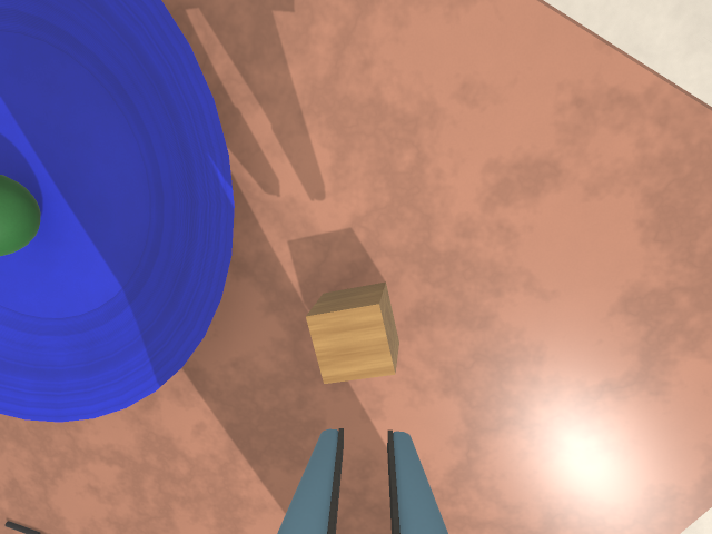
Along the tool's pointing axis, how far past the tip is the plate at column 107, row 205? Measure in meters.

Approximately 0.104 m.

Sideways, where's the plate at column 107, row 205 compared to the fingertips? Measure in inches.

5.5 in to the left.

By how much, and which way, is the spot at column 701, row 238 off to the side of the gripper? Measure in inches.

5.8 in to the right.

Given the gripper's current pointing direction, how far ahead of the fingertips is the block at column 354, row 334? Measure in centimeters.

Approximately 5.5 cm.

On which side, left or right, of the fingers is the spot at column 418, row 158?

Right.

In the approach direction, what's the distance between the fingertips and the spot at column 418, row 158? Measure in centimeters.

Approximately 9.0 cm.

